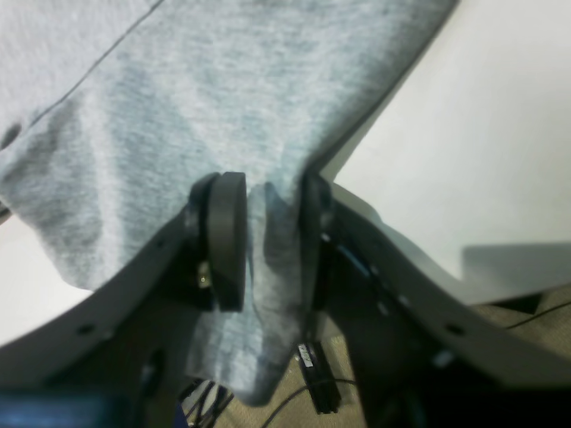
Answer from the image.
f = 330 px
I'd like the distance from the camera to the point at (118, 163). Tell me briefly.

About 5.2 inches.

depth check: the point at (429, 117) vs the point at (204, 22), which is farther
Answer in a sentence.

The point at (204, 22) is the farther one.

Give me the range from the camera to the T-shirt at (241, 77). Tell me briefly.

About 4.5 inches from the camera.

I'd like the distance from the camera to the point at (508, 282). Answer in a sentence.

The camera is 3.6 inches from the point at (508, 282).

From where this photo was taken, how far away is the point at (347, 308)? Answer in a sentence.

The depth is 3.3 inches.

